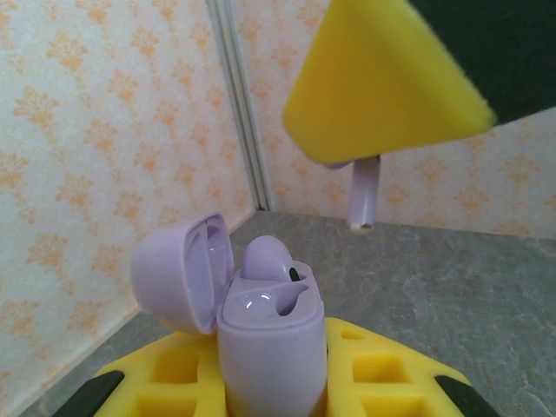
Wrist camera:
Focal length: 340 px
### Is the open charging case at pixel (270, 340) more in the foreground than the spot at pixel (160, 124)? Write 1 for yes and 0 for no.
1

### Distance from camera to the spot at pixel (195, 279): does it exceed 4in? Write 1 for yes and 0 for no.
0

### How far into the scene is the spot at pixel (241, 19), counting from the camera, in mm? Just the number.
716

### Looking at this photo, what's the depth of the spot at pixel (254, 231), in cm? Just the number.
76.4

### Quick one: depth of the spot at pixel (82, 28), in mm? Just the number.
506

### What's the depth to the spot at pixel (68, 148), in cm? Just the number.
50.2

